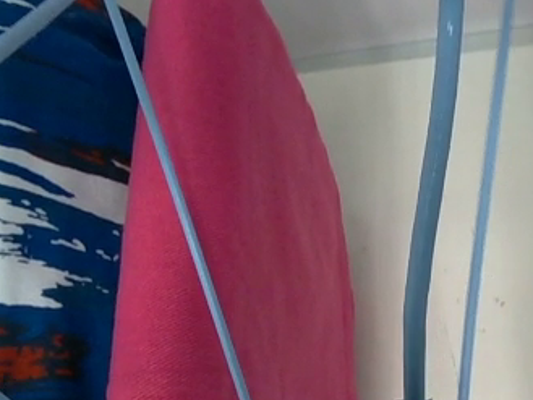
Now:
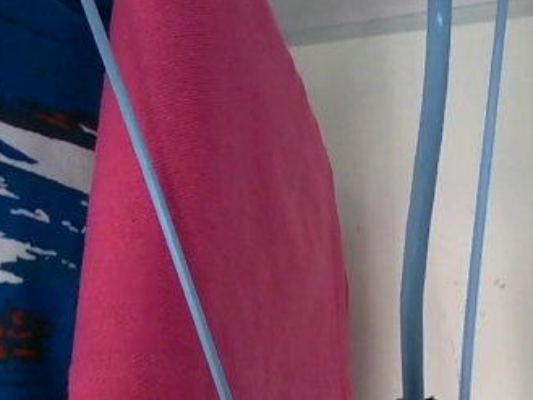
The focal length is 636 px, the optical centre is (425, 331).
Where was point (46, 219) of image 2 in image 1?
[82, 248]
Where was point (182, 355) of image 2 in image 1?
[209, 375]
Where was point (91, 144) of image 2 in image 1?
[123, 178]
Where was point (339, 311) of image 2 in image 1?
[346, 328]
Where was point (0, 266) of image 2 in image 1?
[42, 292]
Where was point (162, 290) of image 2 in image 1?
[192, 315]
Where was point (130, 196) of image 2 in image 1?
[162, 229]
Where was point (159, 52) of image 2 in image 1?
[188, 95]
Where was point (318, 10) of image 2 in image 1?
[325, 38]
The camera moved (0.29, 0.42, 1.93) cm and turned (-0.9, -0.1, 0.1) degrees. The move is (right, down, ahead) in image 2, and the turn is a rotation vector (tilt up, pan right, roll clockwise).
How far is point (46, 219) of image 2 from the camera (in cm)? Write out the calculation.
In image 1: (82, 248)
Lens distortion: small
Without the rotation = (82, 248) rotated by (0.9, 0.1, -0.1) degrees = (83, 239)
Parallax in x = 83 - 46 = 37 px
Pixels from centre = 83 - 425 = -342 px
Depth = (focal length * move right - pixels from centre * move ahead) / parallax = (636 * 0.29 - (-342) * 1.93) / 37 = (184.44 - (-660.06)) / 37 = 844.5 / 37 = 22.8 cm
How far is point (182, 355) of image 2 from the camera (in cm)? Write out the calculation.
In image 1: (209, 375)
Lens distortion: small
Without the rotation = (209, 375) rotated by (0.9, 0.1, -0.1) degrees = (211, 365)
Parallax in x = 211 - 182 = 29 px
Pixels from centre = 211 - 425 = -214 px
Depth = (focal length * move right - pixels from centre * move ahead) / parallax = (636 * 0.29 - (-214) * 1.93) / 29 = (184.44 - (-413.02)) / 29 = 597.46 / 29 = 20.6 cm
